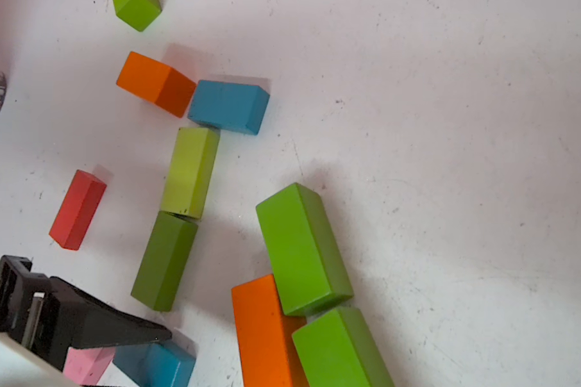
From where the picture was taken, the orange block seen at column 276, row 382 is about 21.6 centimeters away.
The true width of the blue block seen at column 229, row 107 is 3.2 centimeters.
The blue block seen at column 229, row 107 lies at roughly 30.3 centimeters from the camera.
